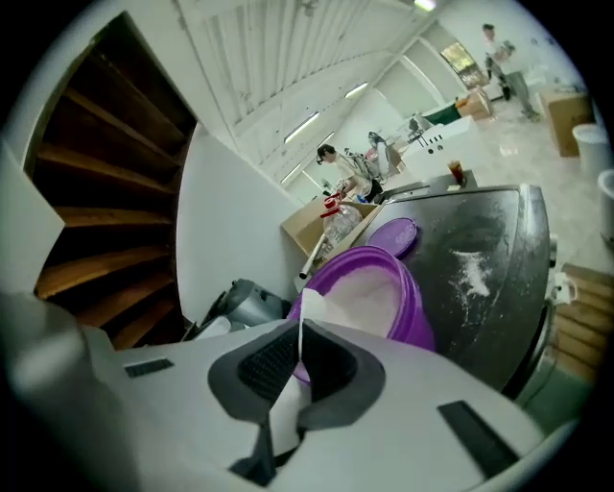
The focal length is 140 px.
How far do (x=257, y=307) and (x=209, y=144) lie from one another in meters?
1.621

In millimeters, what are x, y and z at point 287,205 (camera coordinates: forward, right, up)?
(1413, -155, 449)

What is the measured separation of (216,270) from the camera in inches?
51.30

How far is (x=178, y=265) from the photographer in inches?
46.71

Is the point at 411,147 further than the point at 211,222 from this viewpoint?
Yes

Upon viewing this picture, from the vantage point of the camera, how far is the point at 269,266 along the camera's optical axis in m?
1.433

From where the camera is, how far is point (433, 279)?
20.3 centimetres

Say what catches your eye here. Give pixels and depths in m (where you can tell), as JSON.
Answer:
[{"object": "scoop", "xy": [314, 306], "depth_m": 0.130}, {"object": "bowl", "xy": [384, 294]}]

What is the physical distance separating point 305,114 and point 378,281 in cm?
429.3

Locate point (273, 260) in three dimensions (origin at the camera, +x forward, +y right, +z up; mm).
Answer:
(1438, -290, -110)

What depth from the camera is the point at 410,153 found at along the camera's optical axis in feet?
6.630

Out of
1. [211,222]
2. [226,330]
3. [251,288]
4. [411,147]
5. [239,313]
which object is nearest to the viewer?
[226,330]

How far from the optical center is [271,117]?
205.5 cm

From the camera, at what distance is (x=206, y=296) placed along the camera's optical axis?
130.6cm

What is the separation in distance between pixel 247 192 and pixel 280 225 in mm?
454

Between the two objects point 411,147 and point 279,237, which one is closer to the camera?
point 279,237

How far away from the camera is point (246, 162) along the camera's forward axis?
4.166 feet

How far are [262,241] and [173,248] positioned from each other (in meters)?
0.888
